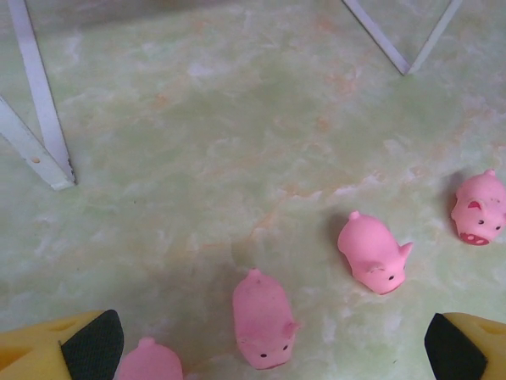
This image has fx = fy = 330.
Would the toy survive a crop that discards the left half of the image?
yes
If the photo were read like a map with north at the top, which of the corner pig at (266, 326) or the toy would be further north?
the toy
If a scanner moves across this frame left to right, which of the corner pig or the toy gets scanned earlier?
the corner pig
